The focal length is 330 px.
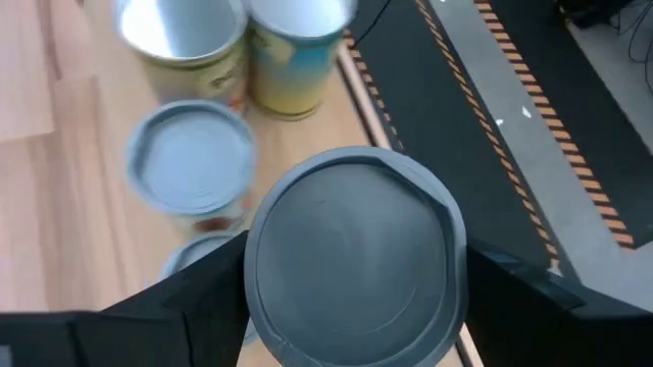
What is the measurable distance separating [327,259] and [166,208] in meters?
0.102

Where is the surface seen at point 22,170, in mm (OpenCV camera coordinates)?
(-249, -12, 270)

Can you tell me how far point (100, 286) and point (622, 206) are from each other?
184.8 cm

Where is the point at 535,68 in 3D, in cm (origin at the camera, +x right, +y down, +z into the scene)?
(100.6, -55.5, 155.6)

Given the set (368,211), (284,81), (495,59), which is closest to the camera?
(368,211)

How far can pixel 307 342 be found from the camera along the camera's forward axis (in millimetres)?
91

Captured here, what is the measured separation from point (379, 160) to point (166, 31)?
15.0 cm

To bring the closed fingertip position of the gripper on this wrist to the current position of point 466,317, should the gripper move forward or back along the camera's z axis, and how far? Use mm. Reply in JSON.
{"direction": "back", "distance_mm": 18}

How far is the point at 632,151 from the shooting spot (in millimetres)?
1516

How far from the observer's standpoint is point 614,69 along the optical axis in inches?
65.93

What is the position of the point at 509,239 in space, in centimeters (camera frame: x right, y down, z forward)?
(70.1, 20.3, 123.9)

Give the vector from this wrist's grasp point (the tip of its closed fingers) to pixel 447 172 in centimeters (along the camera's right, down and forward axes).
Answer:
(46.7, -6.7, 116.6)

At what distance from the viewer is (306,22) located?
19.4 cm

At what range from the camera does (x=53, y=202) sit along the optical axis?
267 mm

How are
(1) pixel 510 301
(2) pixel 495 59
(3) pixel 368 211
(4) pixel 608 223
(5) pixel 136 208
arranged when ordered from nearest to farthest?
(1) pixel 510 301, (3) pixel 368 211, (5) pixel 136 208, (4) pixel 608 223, (2) pixel 495 59

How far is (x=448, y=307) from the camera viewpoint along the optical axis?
0.295 feet

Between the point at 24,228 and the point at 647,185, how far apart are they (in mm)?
2075

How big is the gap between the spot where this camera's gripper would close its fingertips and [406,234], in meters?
0.020

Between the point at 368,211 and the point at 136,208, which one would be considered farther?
the point at 136,208

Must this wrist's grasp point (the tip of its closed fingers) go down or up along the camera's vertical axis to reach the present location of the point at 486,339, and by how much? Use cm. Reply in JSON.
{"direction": "down", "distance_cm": 2.0}

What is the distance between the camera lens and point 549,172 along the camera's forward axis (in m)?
1.375

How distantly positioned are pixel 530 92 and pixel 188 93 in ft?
5.573

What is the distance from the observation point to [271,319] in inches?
3.53

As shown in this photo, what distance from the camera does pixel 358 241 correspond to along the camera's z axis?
3.76 inches

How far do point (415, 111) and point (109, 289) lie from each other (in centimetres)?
126.9

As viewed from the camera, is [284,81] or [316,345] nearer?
[316,345]

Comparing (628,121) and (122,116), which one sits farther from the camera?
(628,121)
